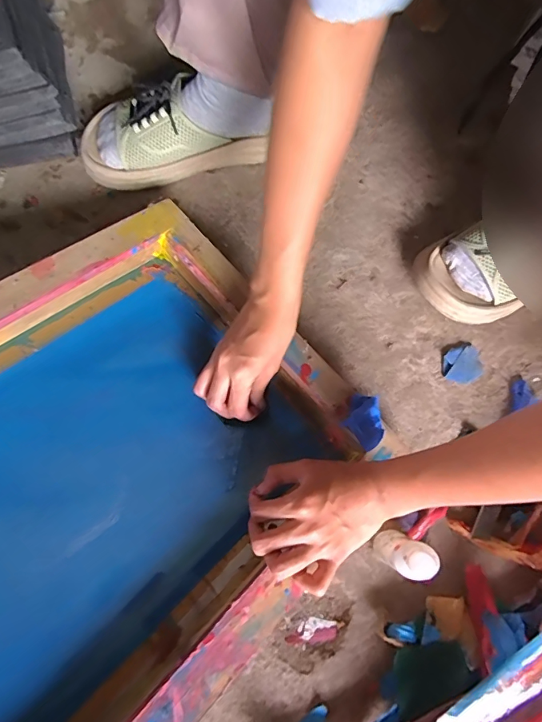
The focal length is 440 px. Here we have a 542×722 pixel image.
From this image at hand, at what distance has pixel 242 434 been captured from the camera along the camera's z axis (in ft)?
1.429

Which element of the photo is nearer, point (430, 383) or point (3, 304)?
point (3, 304)

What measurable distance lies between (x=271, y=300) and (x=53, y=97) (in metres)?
0.313

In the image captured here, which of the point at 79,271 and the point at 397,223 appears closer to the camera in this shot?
the point at 79,271

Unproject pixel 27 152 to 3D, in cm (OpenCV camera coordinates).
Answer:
(-27.6, -23.7, 50.1)

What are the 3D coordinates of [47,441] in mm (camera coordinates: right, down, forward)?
(-197, 71, 391)

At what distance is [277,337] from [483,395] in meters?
0.249

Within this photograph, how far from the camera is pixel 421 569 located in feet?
1.193

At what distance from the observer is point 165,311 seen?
467 mm

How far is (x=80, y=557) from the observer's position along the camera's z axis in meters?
0.360

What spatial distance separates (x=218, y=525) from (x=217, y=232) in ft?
1.043

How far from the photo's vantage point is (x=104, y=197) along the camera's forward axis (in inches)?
20.54

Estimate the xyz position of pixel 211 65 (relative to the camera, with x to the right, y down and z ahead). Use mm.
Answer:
(-53, -266, 398)

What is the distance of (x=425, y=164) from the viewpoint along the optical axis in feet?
1.738

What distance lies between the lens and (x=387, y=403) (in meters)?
0.474

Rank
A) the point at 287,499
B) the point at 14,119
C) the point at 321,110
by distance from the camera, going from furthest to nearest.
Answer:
1. the point at 14,119
2. the point at 287,499
3. the point at 321,110

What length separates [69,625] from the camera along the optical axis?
13.27 inches

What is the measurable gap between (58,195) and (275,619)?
0.500m

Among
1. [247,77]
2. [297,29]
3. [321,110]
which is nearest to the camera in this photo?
[297,29]

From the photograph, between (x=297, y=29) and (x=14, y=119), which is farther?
(x=14, y=119)

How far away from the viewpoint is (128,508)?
38.5 cm

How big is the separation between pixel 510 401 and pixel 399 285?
0.175 m

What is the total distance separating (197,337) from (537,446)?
323mm
